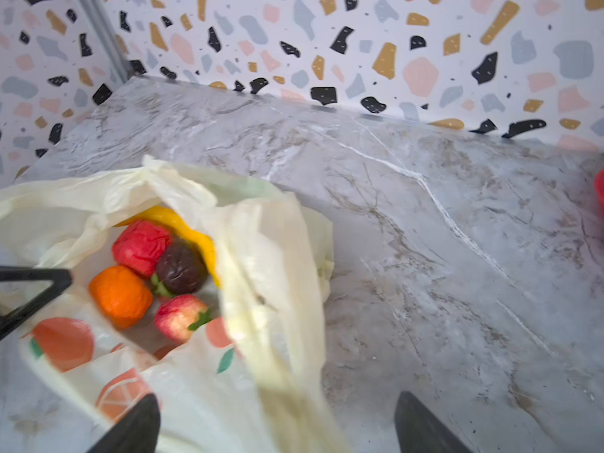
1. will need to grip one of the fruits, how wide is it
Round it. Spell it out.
Five centimetres
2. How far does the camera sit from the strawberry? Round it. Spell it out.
Thirty-one centimetres
